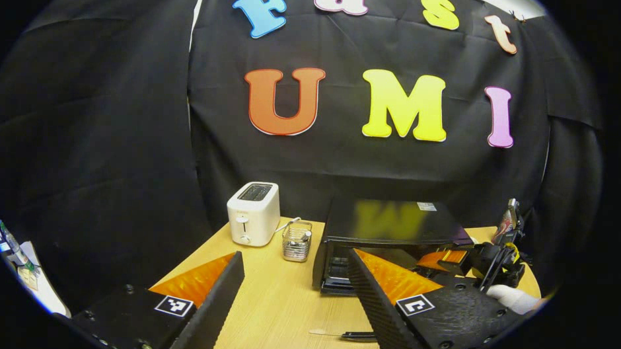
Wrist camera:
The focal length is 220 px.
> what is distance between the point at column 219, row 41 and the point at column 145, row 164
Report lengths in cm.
62.8 cm.
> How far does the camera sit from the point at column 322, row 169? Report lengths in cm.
77.0 cm.
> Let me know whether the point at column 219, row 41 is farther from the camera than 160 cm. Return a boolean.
False
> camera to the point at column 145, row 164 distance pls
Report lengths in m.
0.552 m.
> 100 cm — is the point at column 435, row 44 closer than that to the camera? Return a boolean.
True
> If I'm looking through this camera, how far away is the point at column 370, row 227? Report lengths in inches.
15.4 in.
